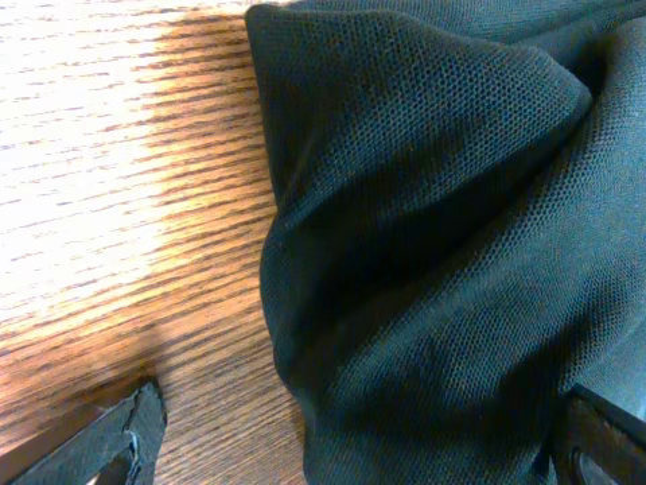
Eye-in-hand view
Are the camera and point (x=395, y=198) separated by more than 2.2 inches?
Yes.
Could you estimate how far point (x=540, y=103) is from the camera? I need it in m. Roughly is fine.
It's 0.07 metres away.
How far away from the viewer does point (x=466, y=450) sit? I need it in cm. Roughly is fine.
It's roughly 8 centimetres from the lens.
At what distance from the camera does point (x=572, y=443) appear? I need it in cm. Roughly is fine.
Roughly 8 centimetres from the viewpoint.
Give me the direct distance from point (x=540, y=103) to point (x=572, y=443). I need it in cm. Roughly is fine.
That's roughly 6 centimetres.
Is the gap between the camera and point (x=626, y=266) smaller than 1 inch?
No.
